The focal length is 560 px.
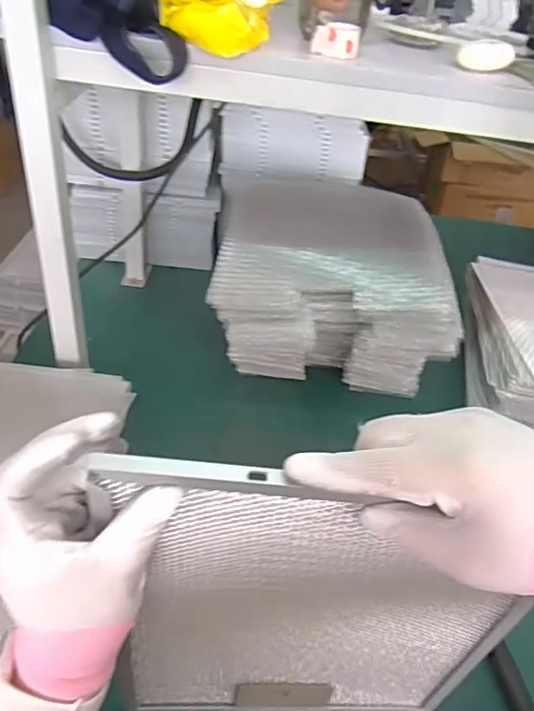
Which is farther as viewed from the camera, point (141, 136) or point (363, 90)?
point (141, 136)

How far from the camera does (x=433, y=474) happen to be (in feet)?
0.822

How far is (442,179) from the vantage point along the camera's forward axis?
253.9 centimetres

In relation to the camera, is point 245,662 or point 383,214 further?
point 383,214

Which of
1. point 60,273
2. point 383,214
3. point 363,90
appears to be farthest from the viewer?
point 383,214

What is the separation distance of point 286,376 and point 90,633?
577 mm

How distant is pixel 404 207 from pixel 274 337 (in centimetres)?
30.9

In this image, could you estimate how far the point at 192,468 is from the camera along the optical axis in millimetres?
293

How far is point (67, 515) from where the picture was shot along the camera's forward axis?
307mm

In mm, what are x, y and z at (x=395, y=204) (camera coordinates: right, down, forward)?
(191, -224, 836)

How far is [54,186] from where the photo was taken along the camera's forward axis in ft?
1.909

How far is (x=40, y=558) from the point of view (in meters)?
0.275

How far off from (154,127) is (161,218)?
0.151 meters

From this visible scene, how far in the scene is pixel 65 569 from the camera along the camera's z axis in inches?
11.01

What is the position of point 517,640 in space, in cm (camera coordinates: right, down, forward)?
(25.6, 29.2, 57.6)

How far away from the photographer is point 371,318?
2.172 ft

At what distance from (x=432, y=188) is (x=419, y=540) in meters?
2.576

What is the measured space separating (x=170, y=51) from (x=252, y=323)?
1.013 feet

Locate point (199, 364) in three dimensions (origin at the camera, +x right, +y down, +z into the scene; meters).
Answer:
(-0.100, 0.014, 0.834)

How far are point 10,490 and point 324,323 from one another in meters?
0.486

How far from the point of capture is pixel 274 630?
0.456 metres

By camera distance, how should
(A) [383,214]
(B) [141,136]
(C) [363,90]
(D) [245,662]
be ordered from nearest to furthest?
(D) [245,662] → (C) [363,90] → (A) [383,214] → (B) [141,136]

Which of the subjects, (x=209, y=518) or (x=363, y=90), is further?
(x=363, y=90)
